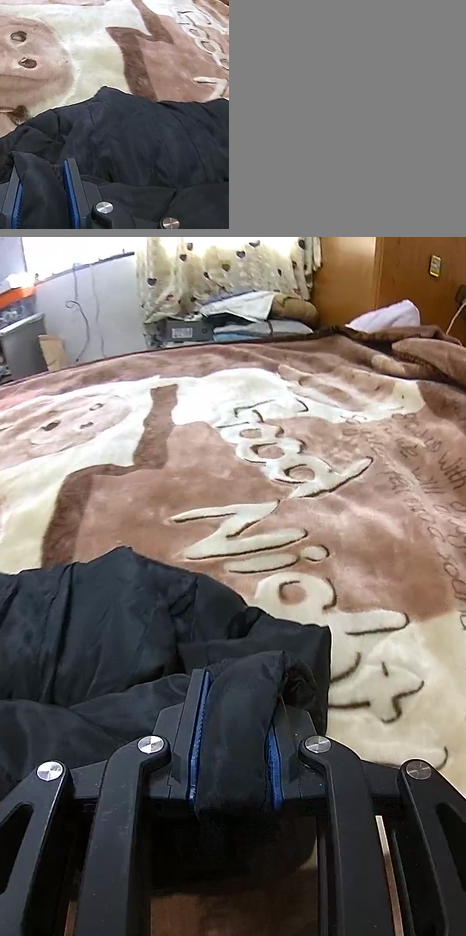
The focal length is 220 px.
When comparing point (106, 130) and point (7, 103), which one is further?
point (7, 103)

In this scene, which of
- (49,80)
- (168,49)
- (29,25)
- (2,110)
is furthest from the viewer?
(168,49)

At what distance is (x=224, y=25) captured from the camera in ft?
2.54

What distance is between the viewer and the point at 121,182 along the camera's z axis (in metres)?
0.21

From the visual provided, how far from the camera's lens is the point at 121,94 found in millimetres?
298

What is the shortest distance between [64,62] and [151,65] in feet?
0.61

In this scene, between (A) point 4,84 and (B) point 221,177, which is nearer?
(B) point 221,177

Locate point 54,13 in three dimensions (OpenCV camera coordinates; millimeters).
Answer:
(-131, -239, 470)

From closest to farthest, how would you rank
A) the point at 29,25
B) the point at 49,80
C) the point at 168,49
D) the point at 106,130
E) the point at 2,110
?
the point at 106,130 < the point at 2,110 < the point at 49,80 < the point at 29,25 < the point at 168,49

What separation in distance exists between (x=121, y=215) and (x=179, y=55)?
49.9 cm

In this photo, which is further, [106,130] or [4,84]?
[4,84]

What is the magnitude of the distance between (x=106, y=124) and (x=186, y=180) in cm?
11.2

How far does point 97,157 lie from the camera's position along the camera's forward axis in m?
0.22

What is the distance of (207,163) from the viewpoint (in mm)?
256

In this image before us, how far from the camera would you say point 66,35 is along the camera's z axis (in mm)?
436

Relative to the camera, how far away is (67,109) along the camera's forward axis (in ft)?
0.85

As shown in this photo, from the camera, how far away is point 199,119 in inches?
12.67

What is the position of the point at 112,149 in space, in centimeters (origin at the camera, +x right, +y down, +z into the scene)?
(-0.2, 3.6, 22.9)

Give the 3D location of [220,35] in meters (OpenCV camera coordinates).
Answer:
(0.405, -0.268, 0.699)

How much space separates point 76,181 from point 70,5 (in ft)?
1.71

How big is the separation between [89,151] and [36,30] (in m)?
0.31

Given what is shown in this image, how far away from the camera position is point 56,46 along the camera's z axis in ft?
1.33

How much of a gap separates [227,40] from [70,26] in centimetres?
57.6
